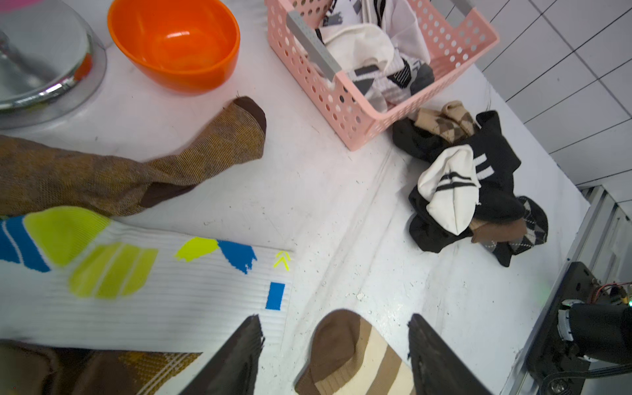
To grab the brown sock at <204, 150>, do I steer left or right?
left

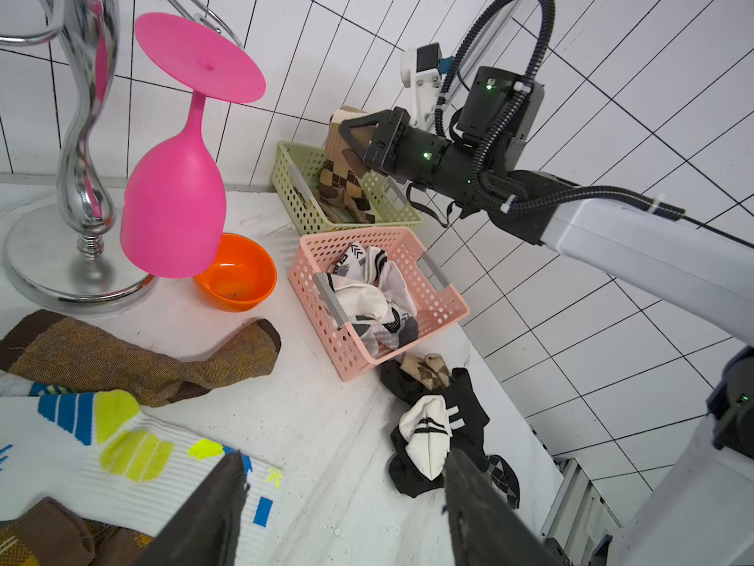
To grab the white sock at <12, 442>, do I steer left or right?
left

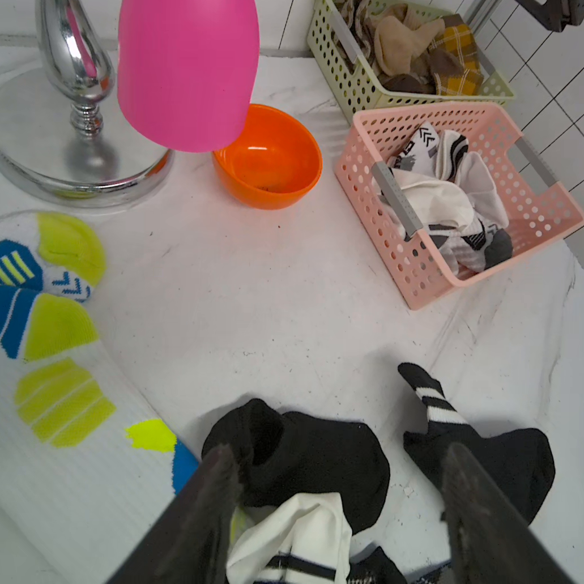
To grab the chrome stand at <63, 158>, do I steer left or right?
left

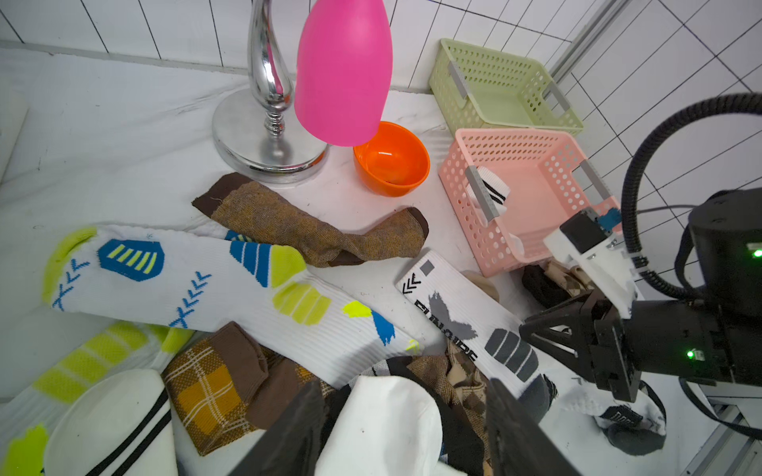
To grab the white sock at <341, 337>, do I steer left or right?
left

